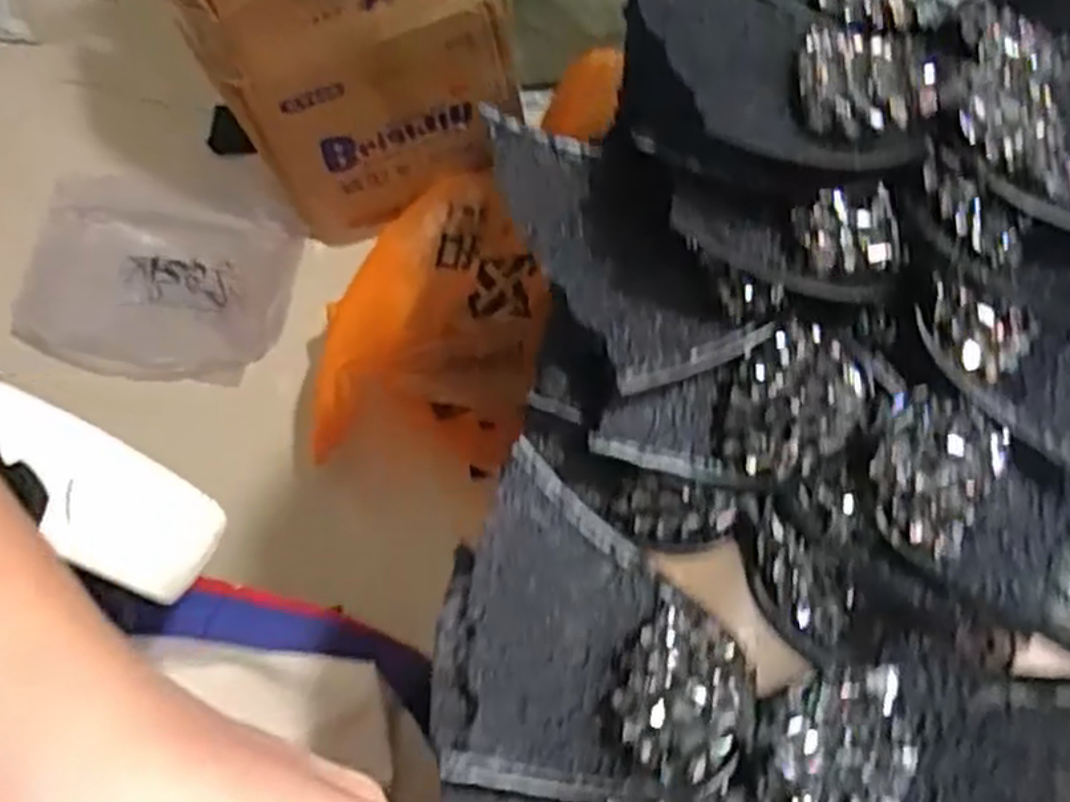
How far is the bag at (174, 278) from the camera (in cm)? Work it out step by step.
Endpoints: (31, 250), (285, 325)
Physical span ≈ 32.5 cm
Span in the image = √((285 − 31)² + (325 − 250)²) = 265 px
Focal length ≈ 930 px
Distance = focal length × physical span ÷ span in the image = 930 × 32.5 ÷ 265 = 114.1 cm
